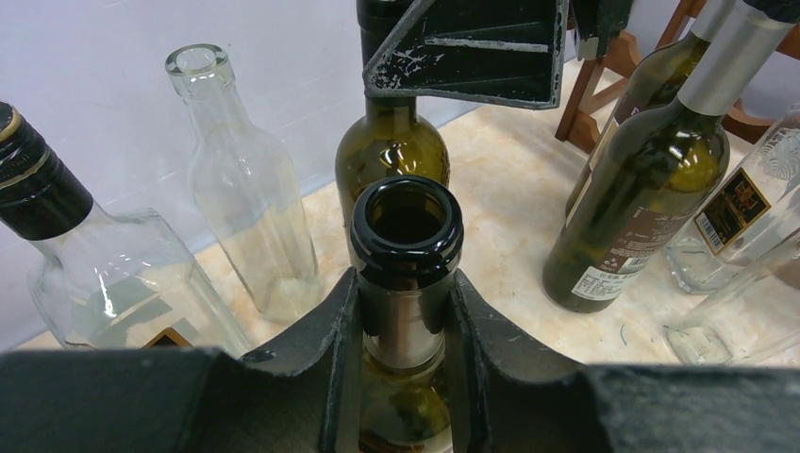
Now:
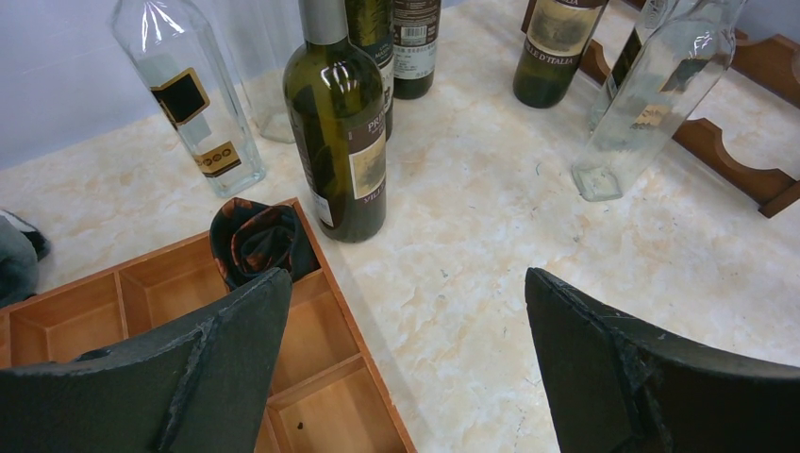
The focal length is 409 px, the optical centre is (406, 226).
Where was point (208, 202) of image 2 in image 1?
hidden
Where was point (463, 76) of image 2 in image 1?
[503, 205]
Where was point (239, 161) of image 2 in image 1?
hidden
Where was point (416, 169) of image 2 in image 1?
hidden
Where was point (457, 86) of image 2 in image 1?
[498, 219]
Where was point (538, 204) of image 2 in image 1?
hidden
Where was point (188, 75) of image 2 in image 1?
[164, 337]
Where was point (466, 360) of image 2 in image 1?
out of view
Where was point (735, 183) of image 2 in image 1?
out of view
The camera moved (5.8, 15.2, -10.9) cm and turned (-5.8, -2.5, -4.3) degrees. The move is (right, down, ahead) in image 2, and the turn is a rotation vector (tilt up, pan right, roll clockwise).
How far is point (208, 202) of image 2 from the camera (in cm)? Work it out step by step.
In image 1: hidden, so can't triangulate
Depth by eye ≈ 46.0 cm
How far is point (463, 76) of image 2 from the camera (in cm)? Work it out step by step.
In image 1: (503, 205)
Lens distortion: small
Without the rotation = (503, 205) rotated by (5.8, 2.5, 4.3) degrees = (526, 171)
Parallax in y = 171 − 76 = 95 px
Pixels from centre = 171 − 226 = -55 px
Depth = (focal length × move down − pixels from centre × move ahead) / parallax = (409 × 15.2 − (-55) × (-10.9)) / 95 = (6216.8 − 599.5) / 95 = 5617.3 / 95 = 59.1 cm
